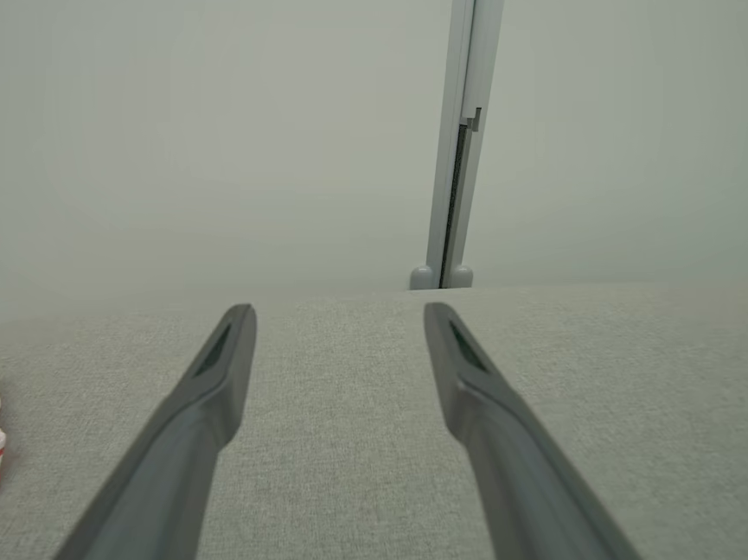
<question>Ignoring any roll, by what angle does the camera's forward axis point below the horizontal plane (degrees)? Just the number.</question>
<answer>25</answer>
